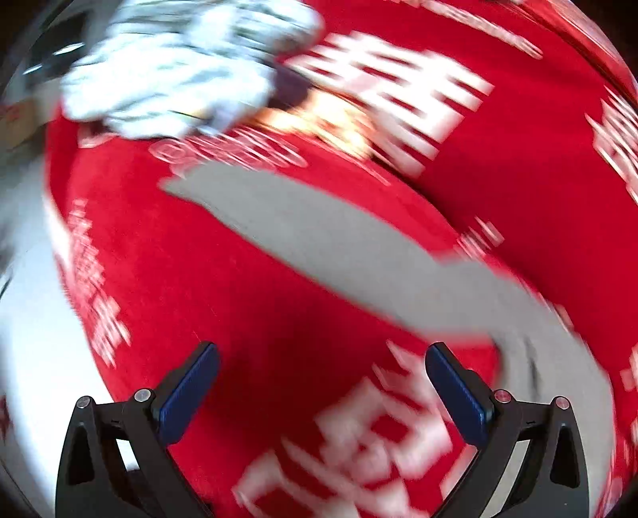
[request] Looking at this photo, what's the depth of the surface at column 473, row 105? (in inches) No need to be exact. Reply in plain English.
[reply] The range from the camera to the surface at column 473, row 105 is 12 inches.
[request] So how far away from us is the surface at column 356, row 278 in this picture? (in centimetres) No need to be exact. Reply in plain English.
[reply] The distance from the camera to the surface at column 356, row 278 is 21 centimetres.
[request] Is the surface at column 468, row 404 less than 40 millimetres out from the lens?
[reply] Nope
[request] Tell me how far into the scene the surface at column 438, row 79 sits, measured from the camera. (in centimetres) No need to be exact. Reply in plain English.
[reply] In this image, the depth of the surface at column 438, row 79 is roughly 31 centimetres.
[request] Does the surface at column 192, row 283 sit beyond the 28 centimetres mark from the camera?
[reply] Nope
